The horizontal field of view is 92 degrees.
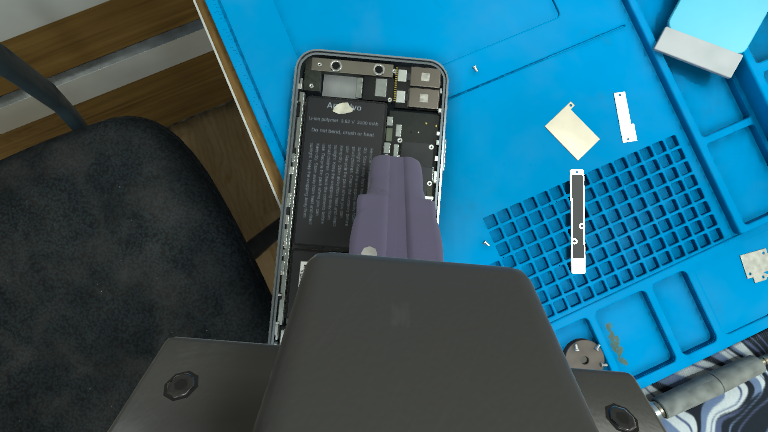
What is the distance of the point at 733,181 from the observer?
188 millimetres

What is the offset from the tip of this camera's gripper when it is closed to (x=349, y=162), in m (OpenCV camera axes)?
(-0.021, -0.006, 0.010)

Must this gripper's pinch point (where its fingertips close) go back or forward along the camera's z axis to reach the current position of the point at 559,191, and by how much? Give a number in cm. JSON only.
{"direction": "forward", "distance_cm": 2.0}

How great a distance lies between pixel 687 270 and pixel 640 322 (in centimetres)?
3.4

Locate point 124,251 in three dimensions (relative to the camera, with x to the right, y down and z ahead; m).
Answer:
(-0.323, 0.044, 0.461)

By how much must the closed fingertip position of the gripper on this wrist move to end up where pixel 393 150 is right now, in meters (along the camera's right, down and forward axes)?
(0.000, -0.012, 0.012)

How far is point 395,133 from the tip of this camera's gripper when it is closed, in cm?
2.5

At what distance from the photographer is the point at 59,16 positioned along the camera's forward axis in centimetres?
49.2

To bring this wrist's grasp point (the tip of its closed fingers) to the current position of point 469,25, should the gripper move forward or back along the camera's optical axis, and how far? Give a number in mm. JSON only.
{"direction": "forward", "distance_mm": 23}

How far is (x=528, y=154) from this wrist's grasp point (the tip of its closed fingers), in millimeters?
71

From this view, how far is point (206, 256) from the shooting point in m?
0.46

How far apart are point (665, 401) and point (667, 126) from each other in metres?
0.13

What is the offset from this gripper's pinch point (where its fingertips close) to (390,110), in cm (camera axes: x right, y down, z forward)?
(-0.2, -3.2, 1.4)

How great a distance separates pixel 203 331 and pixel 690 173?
490 mm

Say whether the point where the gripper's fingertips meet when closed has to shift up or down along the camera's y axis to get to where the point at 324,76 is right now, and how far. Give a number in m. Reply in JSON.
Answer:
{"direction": "up", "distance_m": 0.050}

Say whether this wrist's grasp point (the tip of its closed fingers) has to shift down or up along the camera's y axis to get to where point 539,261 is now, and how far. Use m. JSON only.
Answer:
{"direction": "down", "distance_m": 0.042}

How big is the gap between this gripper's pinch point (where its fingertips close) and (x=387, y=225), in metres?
0.06

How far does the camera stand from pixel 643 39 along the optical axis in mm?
190

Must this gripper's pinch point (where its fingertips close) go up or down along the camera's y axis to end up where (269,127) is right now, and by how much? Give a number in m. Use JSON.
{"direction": "up", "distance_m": 0.024}

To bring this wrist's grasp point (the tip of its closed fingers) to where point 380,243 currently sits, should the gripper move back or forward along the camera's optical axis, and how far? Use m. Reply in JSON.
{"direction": "back", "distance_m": 0.061}
